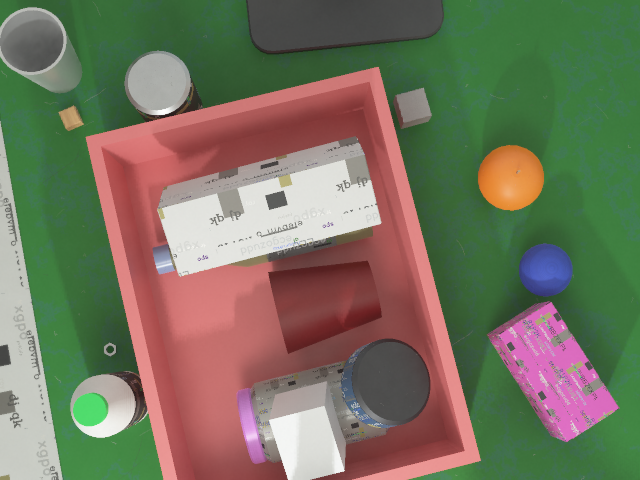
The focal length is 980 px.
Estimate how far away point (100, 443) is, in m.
1.062
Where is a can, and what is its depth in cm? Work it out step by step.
Location: (385, 383)
Opposite edges: (344, 397), (427, 370)
Size in the image = √((427 − 344)² + (397 − 370)²) = 87 px
Actual size ≈ 8.7 cm
Distance from the camera = focal length × actual size / size in the image = 980 × 8.7 / 87 = 98.0 cm
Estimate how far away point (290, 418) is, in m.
0.924
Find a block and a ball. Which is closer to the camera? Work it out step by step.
Block: at (308, 432), depth ≈ 92.6 cm
Ball: at (545, 270), depth ≈ 103.0 cm
Compare the depths: 92.6 < 103.0
Closer: block
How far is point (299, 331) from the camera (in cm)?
99.6
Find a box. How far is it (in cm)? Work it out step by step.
Location: (553, 371)
Opposite edges: (517, 315), (588, 427)
Size in the image = √((588 − 517)² + (427 − 315)²) = 133 px
Actual size ≈ 13.4 cm
Distance from the camera = focal length × actual size / size in the image = 980 × 13.4 / 133 = 98.7 cm
